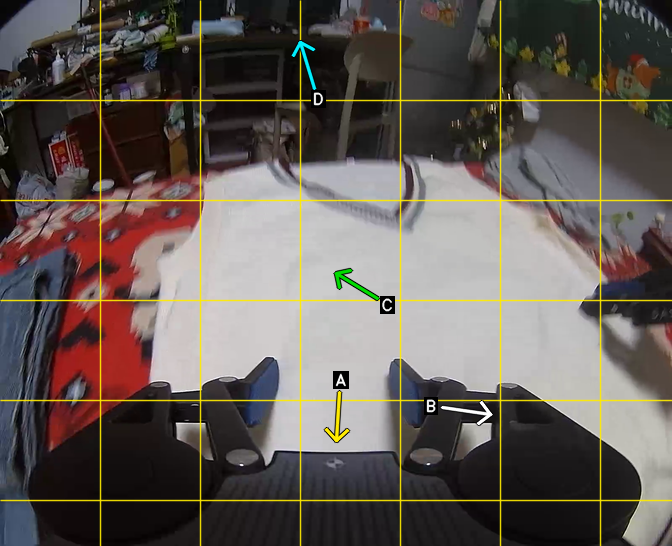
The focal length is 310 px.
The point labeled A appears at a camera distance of 13.4 centimetres.
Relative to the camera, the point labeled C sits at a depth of 22.5 centimetres.
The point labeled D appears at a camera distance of 111.5 centimetres.
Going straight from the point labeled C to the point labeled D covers 147.8 centimetres.
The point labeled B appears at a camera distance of 9.2 centimetres.
